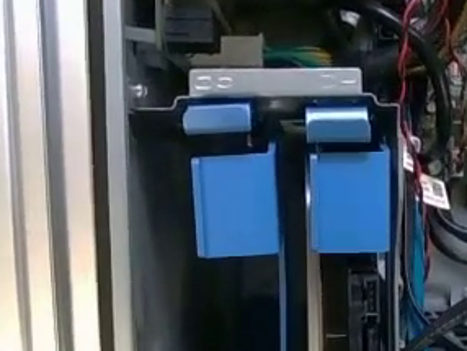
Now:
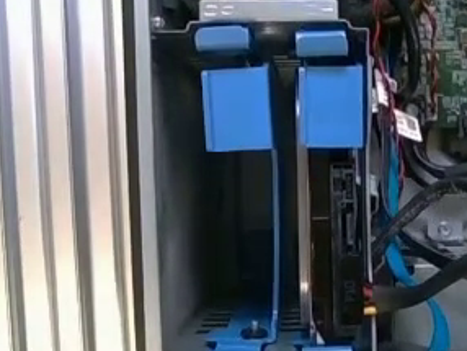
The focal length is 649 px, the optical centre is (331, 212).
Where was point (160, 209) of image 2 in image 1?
[141, 328]
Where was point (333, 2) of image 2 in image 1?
[356, 71]
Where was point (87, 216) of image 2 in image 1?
[68, 280]
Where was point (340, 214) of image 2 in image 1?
[360, 330]
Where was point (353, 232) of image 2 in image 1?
[376, 347]
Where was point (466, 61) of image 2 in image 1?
out of view
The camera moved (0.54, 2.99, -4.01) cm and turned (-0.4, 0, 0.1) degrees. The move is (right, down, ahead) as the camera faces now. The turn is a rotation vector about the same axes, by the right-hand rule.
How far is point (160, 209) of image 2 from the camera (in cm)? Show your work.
In image 1: (141, 328)
Lens distortion: small
Without the rotation = (141, 328) rotated by (0.4, 0, -0.1) degrees = (141, 324)
Parallax in y = 324 - 209 = 115 px
Pixels from centre = 324 - 212 = 112 px
Depth = (focal length · move down - pixels from centre · move ahead) / parallax = (649 · 2.99 - 112 · (-4.01)) / 115 = (1940.51 - (-449.12)) / 115 = 2389.63 / 115 = 20.8 cm
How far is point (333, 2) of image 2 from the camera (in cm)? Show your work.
In image 1: (356, 71)
Lens distortion: small
Without the rotation = (356, 71) rotated by (0.4, 0, -0.1) degrees = (356, 66)
Parallax in y = 66 - 2 = 64 px
Pixels from centre = 66 - 212 = -146 px
Depth = (focal length · move down - pixels from centre · move ahead) / parallax = (649 · 2.99 - (-146) · (-4.01)) / 64 = (1940.51 - 585.46) / 64 = 1355.05 / 64 = 21.2 cm
